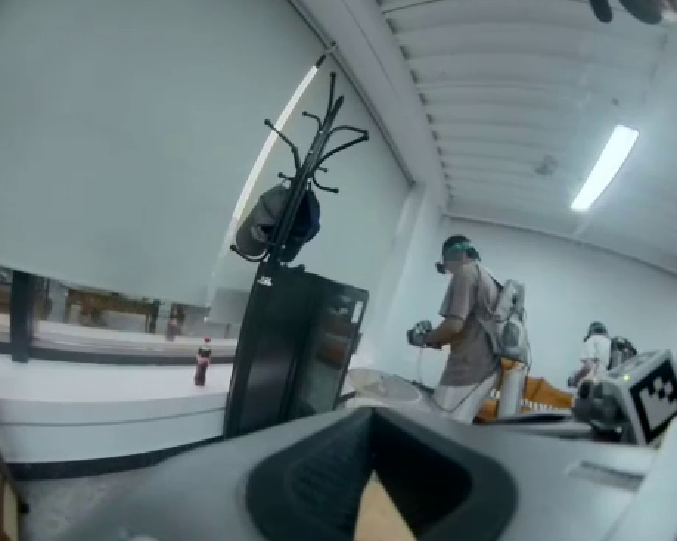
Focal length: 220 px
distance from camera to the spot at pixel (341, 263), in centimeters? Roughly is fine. 176cm
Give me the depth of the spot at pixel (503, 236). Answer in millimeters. 2576mm
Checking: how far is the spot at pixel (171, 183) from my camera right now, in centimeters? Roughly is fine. 78cm
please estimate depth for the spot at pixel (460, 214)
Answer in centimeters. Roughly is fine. 286cm
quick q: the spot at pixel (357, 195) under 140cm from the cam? no
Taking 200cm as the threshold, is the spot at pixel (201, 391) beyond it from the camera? no
